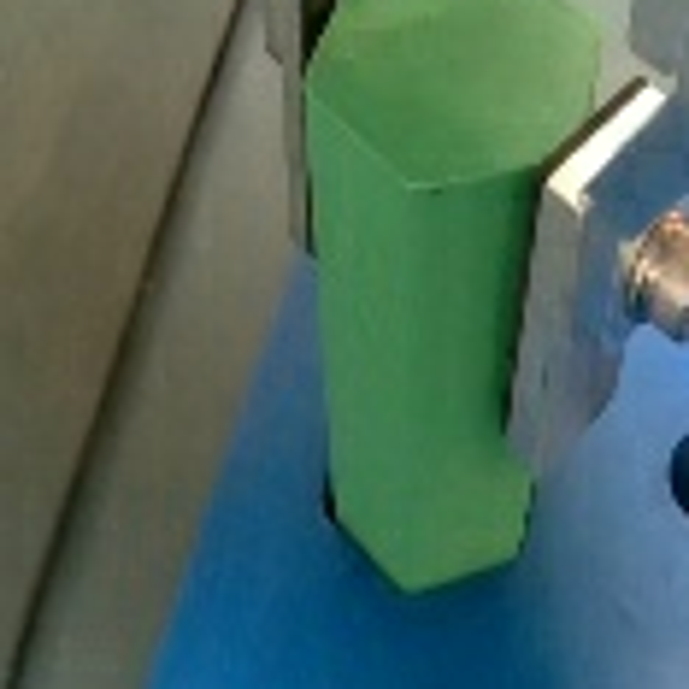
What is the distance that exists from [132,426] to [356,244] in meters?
0.145

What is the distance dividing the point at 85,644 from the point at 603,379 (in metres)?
0.148

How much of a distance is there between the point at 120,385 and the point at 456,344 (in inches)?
6.24

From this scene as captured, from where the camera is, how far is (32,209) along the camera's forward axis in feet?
0.855

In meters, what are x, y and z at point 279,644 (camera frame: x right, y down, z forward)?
(-0.012, 0.041, 0.165)

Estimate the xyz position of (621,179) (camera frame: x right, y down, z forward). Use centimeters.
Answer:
(3.3, -1.4, 11.0)

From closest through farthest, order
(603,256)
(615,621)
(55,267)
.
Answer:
(603,256), (615,621), (55,267)

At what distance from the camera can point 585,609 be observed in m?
0.160

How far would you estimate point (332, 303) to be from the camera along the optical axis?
0.469 feet

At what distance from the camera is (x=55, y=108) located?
275 mm

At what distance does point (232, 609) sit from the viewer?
171 millimetres

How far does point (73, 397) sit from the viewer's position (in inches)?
9.93

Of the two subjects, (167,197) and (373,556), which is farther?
(167,197)

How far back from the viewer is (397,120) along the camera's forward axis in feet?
0.401

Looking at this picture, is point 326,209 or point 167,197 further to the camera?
point 167,197

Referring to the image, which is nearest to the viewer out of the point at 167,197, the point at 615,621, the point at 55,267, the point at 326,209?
the point at 326,209

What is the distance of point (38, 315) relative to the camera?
0.827 feet

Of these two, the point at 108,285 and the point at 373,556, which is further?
the point at 108,285

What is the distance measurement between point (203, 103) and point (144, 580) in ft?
0.466

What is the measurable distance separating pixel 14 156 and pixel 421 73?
16.8cm

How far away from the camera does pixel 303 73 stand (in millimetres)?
142

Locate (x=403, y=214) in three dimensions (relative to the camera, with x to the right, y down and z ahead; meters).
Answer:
(0.008, -0.012, 0.119)

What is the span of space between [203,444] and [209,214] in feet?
0.226
